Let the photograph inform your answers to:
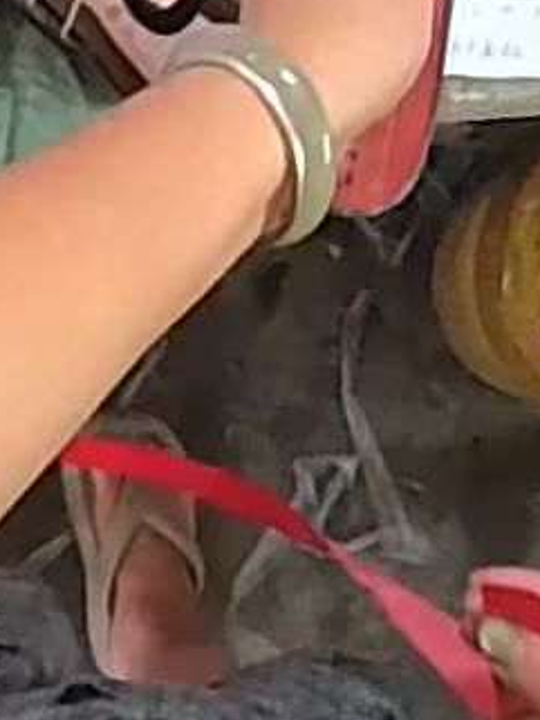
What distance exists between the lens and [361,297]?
1.326 meters

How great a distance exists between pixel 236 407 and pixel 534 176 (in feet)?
1.296

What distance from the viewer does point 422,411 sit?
1354 millimetres

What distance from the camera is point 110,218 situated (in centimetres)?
34.5

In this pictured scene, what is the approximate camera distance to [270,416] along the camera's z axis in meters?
1.333

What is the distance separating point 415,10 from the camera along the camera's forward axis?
1.438 ft

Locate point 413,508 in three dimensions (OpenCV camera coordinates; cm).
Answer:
(14.3, 14.7, 135.9)

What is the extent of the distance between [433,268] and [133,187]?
101.8 cm

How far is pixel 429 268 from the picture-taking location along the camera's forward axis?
1353mm

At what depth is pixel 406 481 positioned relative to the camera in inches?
53.49

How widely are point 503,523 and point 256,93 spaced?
3.379ft

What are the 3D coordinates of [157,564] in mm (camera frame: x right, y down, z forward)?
(-101, 184, 1231)

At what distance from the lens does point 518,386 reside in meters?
1.110

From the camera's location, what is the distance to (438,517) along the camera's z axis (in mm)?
1365

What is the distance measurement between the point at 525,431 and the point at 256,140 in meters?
1.022

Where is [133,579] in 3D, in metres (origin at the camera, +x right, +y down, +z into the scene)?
(-0.123, 0.197, 1.230)

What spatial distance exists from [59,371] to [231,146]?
0.291 ft
